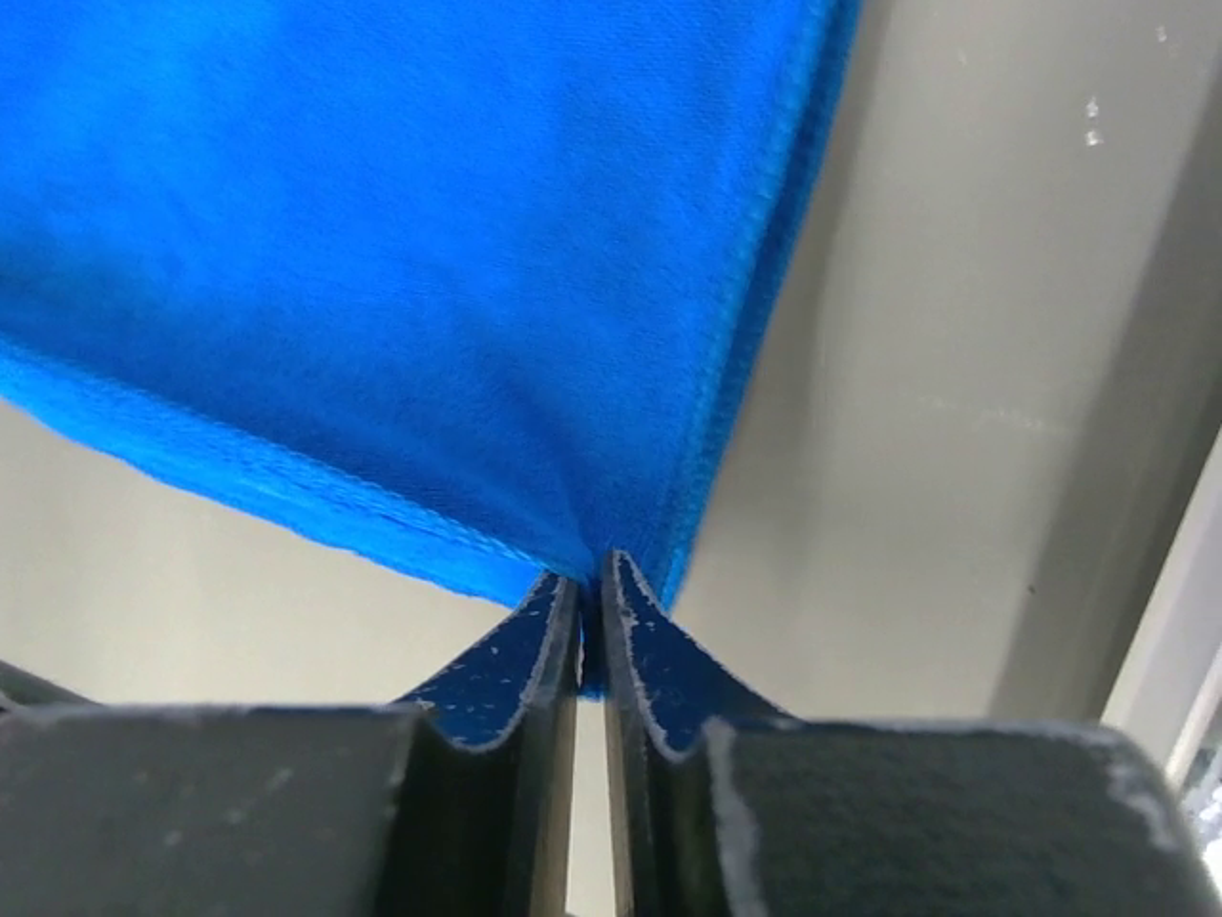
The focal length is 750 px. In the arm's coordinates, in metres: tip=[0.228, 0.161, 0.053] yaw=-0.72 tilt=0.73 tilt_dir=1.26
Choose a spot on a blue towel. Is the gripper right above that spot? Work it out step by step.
Blue towel: at (401, 277)
Going straight down, the gripper lands at: (639, 523)
Error right in the picture ≈ -0.066 m
Error up in the picture ≈ 0.057 m
Picture right, in the arm's axes = (cos(yaw), sin(yaw)) = (cos(-0.72), sin(-0.72)) = (0.752, -0.659)
Picture up, in the arm's axes = (-sin(yaw), cos(yaw)) = (0.659, 0.752)
Move = error right × picture right + error up × picture up = -0.066 × (0.752, -0.659) + 0.057 × (0.659, 0.752) = (-0.012, 0.086) m
Goal = tip + move = (0.228, 0.161) + (-0.012, 0.086) = (0.216, 0.247) m
Distance to move = √((-0.012)² + 0.086²) = 0.087 m
Lined up (within 0.02 m)? 0.087 ≥ 0.02, so no
